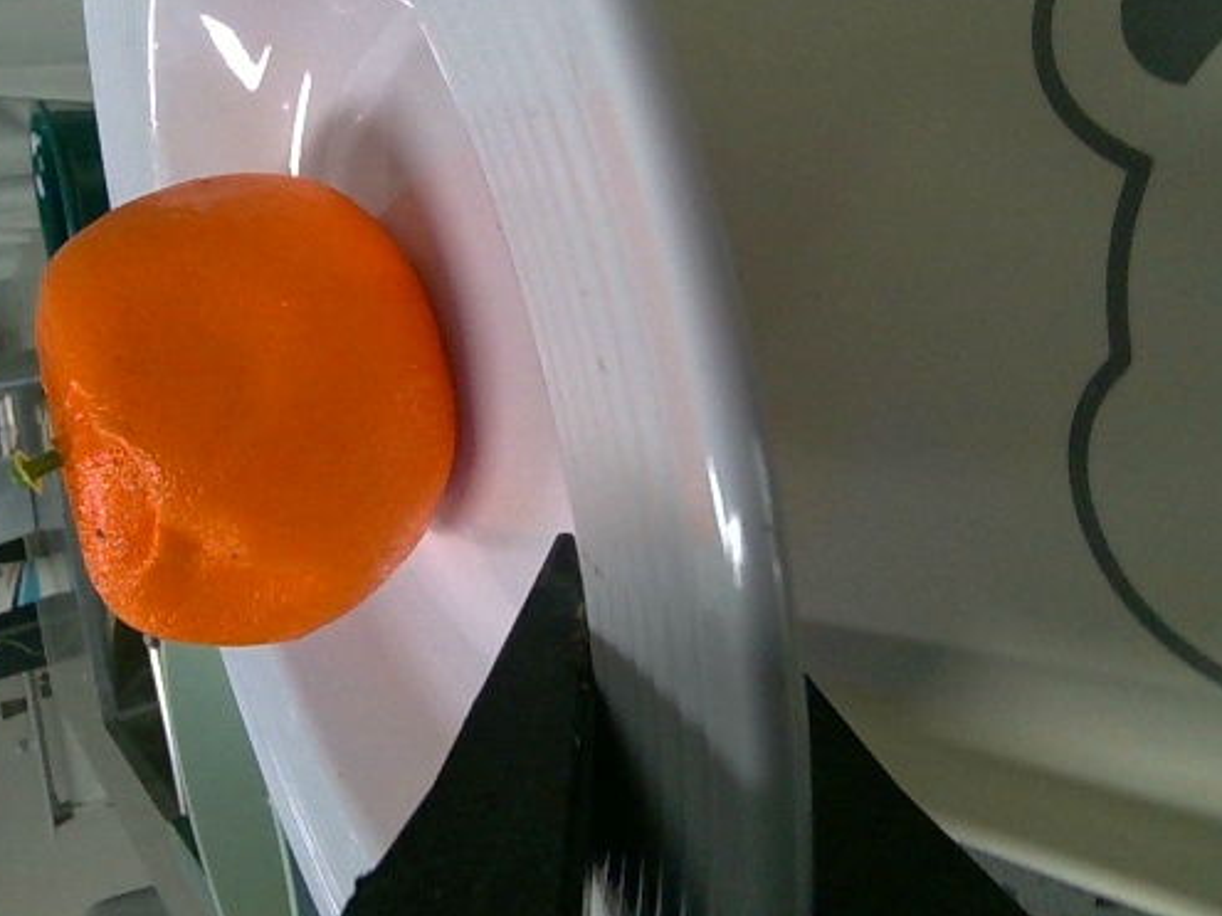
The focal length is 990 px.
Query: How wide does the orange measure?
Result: I'd put it at 5.4 cm.
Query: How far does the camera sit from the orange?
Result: About 12.7 cm from the camera.
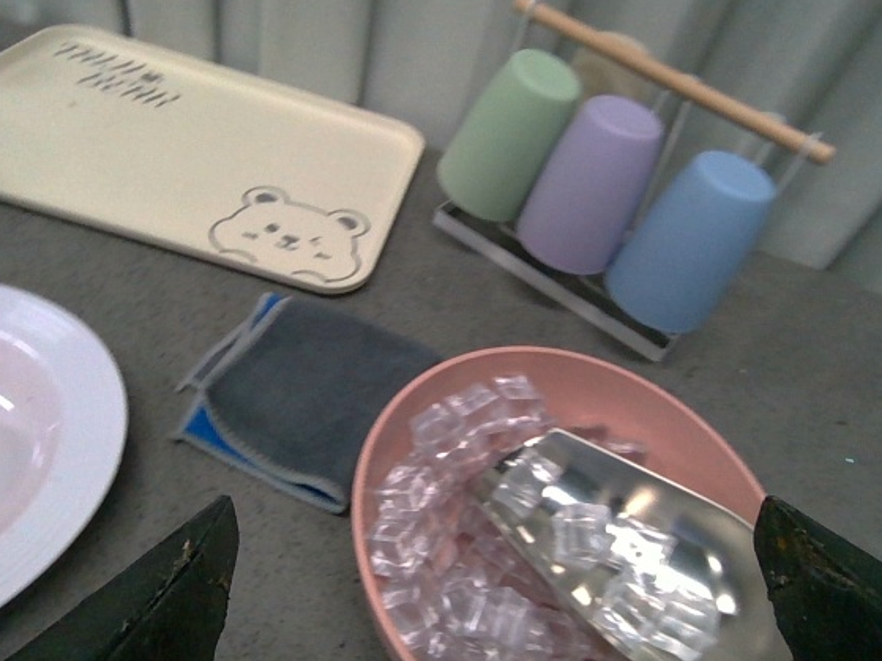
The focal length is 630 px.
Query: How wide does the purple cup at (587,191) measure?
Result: I'd put it at 6.9 cm.
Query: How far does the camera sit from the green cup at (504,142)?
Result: About 44.1 cm from the camera.
